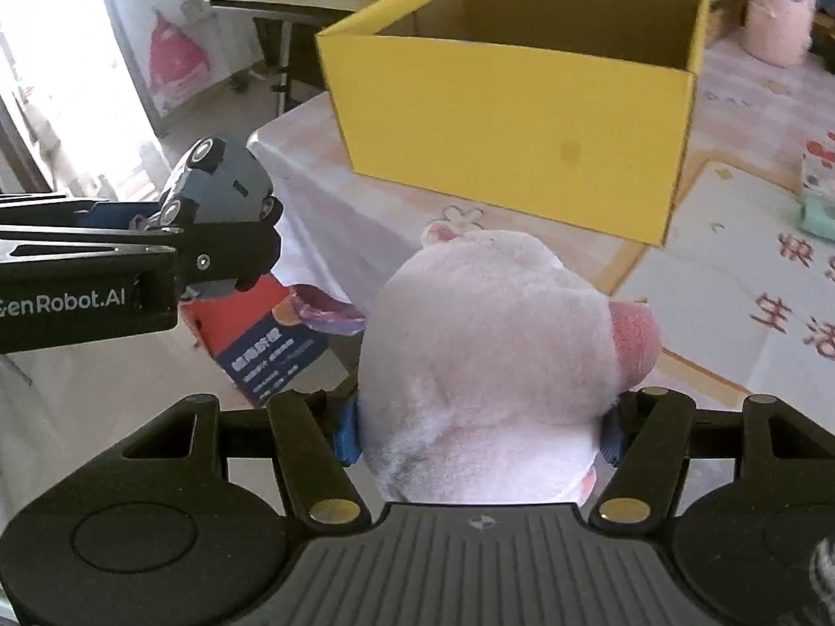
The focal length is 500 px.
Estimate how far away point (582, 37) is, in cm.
42.4
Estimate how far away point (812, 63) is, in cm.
49.4
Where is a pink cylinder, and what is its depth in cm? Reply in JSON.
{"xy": [781, 4], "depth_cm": 43.3}
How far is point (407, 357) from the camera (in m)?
0.099
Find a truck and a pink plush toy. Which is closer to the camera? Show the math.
Truck: at (223, 182), depth ≈ 15.8 cm
Pink plush toy: at (491, 367), depth ≈ 9.4 cm
Compare the depths: 9.4 < 15.8
Answer: pink plush toy
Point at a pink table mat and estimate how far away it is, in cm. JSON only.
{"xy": [828, 341], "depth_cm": 22.9}
